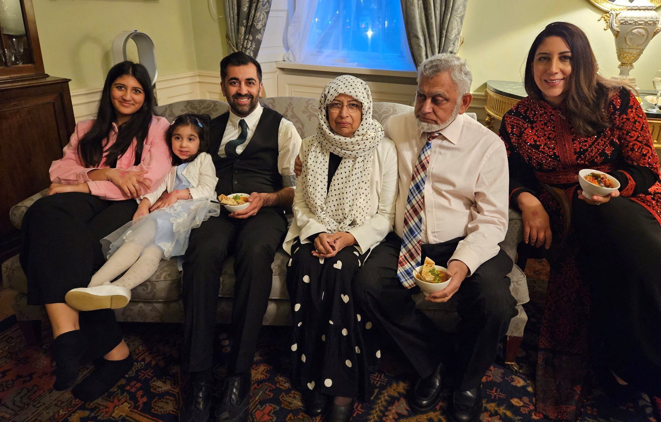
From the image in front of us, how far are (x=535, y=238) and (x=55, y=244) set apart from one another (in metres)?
1.84

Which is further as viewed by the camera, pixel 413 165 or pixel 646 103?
pixel 646 103

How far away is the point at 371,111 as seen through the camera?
1.73 metres

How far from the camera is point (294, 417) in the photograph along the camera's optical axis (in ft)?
5.26

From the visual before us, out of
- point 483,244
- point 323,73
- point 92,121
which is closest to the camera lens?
point 483,244

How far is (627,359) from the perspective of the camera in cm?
160

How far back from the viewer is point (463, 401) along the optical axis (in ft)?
5.26

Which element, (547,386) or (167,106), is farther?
(167,106)

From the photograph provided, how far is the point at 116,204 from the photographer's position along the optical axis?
6.46 feet

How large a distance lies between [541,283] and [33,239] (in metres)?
2.46

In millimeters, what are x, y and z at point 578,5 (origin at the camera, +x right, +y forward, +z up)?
(1585, 2801, 1312)

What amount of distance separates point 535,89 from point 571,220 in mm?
582

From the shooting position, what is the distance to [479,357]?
1574 mm

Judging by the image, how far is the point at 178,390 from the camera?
1709 mm

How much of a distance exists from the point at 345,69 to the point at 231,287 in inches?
93.4

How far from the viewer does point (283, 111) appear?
7.93ft

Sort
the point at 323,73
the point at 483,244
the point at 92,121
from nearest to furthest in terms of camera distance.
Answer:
the point at 483,244
the point at 92,121
the point at 323,73

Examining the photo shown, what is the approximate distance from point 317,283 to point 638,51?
7.75ft

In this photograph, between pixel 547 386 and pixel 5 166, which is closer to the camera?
pixel 547 386

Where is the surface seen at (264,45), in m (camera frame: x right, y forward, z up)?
(-0.55, 3.66, 1.38)

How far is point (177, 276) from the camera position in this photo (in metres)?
1.76

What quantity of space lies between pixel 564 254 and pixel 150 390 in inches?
69.9

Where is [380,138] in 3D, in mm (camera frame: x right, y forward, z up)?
(199, 1761, 292)
